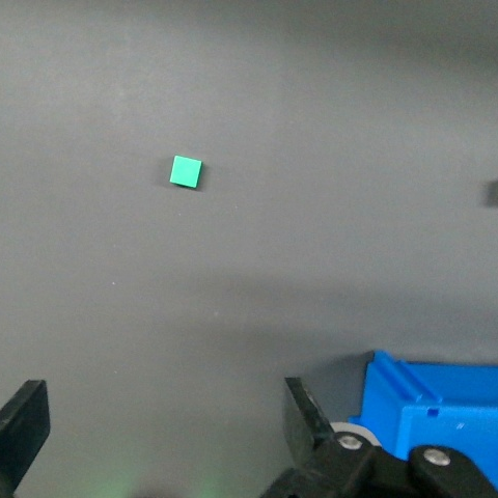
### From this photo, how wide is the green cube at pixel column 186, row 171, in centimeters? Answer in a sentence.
The green cube at pixel column 186, row 171 is approximately 3.8cm in width.

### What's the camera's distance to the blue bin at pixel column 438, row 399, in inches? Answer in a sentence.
The blue bin at pixel column 438, row 399 appears at a camera distance of 18.6in.

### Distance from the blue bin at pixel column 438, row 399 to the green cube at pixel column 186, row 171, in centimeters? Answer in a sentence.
The distance from the green cube at pixel column 186, row 171 to the blue bin at pixel column 438, row 399 is 41.6cm.

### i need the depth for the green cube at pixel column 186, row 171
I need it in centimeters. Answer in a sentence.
Relative to the camera, the green cube at pixel column 186, row 171 sits at a depth of 53.1cm.

